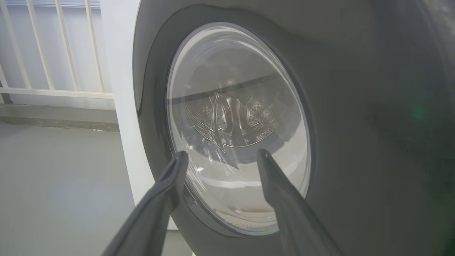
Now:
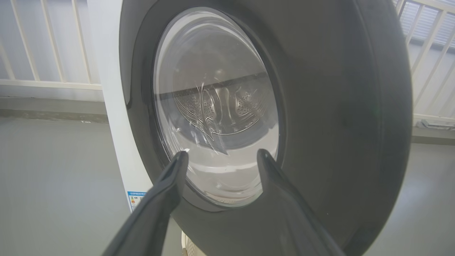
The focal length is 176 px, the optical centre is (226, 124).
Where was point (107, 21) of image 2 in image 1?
[121, 33]
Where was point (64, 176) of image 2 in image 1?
[74, 185]
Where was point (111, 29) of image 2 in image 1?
[124, 41]
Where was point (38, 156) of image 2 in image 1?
[50, 164]
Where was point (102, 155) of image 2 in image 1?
[112, 164]
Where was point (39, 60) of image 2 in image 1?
[54, 70]
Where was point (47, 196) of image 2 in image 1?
[56, 206]
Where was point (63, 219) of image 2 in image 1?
[71, 231]
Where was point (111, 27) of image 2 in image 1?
[124, 39]
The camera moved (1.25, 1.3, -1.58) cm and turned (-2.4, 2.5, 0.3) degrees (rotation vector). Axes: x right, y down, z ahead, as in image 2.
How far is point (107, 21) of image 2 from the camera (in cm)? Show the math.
In image 1: (121, 33)
Lens distortion: small
Without the rotation = (121, 33) rotated by (2.4, -2.5, -0.3) degrees = (107, 21)
Parallax in x = 107 - 107 = 0 px, too small to triangulate
Depth by eye ≈ 33.2 cm
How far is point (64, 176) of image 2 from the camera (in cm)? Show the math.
In image 1: (74, 185)
Lens distortion: too large to triangulate
Depth by eye ≈ 71.0 cm
